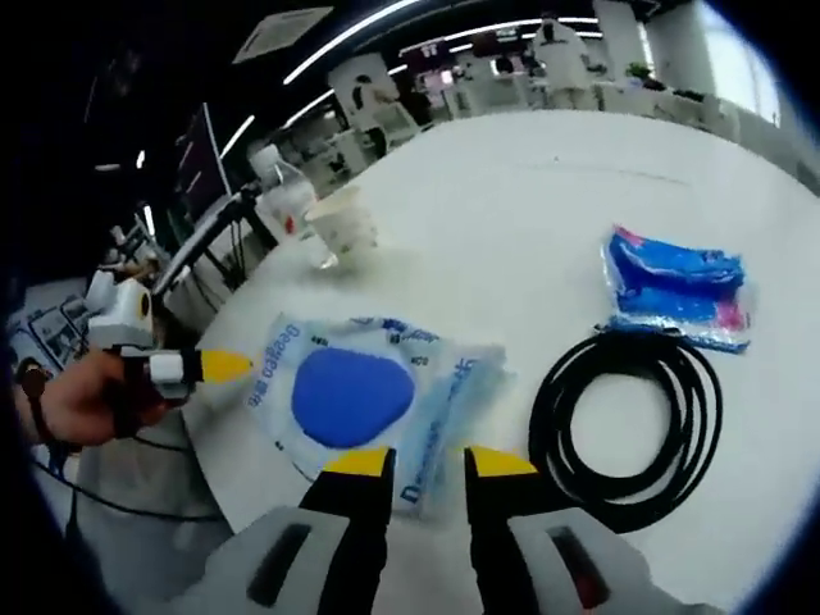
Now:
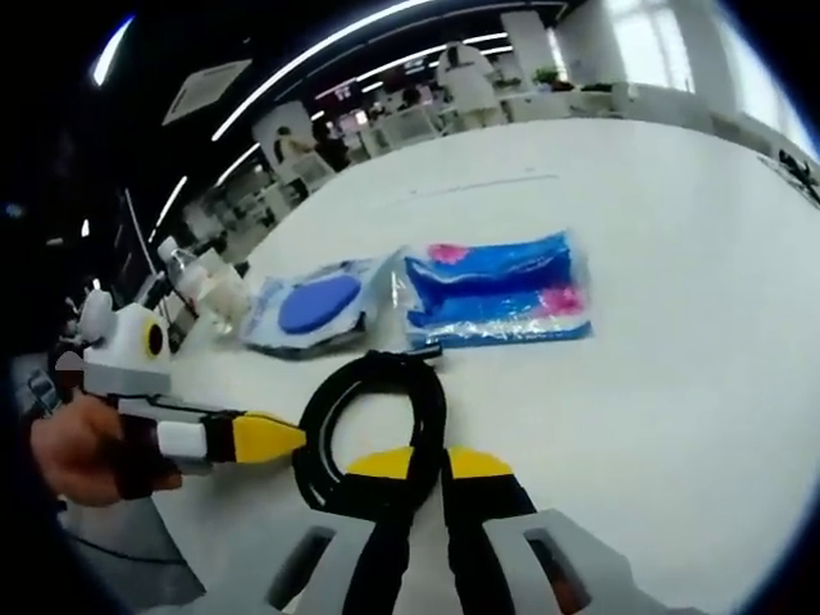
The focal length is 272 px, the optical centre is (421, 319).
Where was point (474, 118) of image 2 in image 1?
[565, 97]
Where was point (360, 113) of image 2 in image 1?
[445, 72]
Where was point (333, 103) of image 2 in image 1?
[418, 58]
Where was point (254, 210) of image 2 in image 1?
[324, 154]
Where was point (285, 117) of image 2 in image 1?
[363, 67]
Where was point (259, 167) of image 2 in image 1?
[331, 113]
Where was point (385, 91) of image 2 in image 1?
[472, 55]
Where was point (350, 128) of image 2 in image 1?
[434, 86]
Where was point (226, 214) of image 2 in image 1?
[292, 155]
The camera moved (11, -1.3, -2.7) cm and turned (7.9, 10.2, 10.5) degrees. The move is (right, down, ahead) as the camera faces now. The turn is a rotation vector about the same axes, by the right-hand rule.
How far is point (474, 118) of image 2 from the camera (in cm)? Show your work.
Match in image 1: (565, 97)
Lens distortion: too large to triangulate
Depth ≈ 208.5 cm
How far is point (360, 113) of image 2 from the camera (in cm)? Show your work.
Match in image 1: (445, 72)
Lens distortion: too large to triangulate
Depth ≈ 268.0 cm
